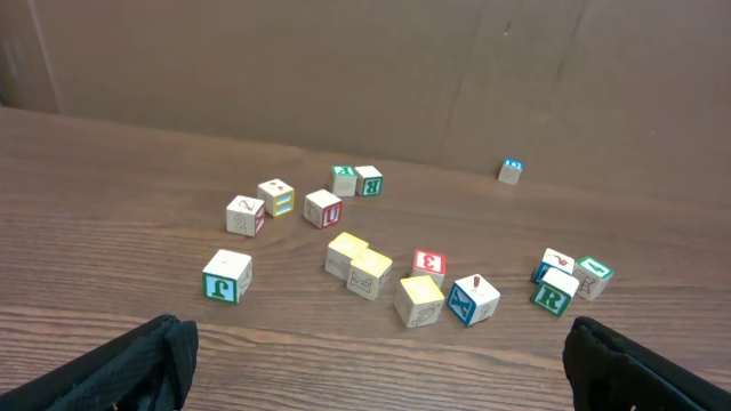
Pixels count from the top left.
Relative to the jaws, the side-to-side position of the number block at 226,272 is 11.3 centimetres to the left.
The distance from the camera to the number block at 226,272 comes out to 30.0 centimetres.
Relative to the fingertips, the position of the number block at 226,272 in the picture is higher.
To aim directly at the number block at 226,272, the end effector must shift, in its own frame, down.
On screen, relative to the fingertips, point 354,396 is lower.
